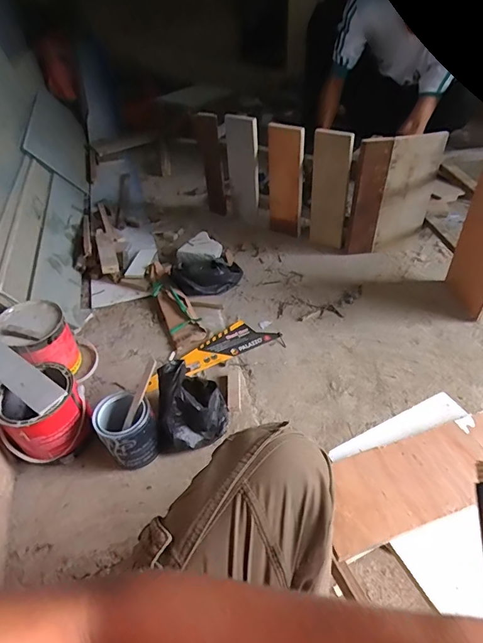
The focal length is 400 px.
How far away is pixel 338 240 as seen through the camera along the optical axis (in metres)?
1.292

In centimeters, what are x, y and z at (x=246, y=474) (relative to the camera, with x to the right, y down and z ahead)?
(0.5, 14.3, 37.6)

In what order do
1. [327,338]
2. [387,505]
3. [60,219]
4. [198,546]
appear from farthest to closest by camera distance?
[60,219], [327,338], [387,505], [198,546]

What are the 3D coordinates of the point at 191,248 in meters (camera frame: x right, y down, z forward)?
(-0.155, -0.228, 1.250)

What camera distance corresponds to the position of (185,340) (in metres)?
1.054

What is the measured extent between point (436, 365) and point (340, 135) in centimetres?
66.3

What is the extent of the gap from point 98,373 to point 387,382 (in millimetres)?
698

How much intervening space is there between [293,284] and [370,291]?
220 millimetres

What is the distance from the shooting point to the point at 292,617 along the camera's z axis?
0.228m

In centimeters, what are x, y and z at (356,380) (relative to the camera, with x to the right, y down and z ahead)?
(26.8, 13.8, 93.4)

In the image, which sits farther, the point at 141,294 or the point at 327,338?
the point at 141,294

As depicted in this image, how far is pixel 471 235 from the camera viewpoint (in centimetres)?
102.5

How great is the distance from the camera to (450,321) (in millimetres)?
1049

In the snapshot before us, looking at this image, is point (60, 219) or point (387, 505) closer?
point (387, 505)

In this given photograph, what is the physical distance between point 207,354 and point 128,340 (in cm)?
24.1

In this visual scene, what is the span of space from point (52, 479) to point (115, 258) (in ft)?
2.341

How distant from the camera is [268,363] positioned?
3.265 ft

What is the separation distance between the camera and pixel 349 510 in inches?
19.41

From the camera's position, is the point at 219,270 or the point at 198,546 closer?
the point at 198,546

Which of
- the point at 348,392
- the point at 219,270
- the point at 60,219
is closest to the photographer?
the point at 348,392

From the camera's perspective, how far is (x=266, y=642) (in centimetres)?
22.0

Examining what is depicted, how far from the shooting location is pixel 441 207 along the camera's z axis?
145.4 cm

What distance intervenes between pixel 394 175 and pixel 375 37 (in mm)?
621
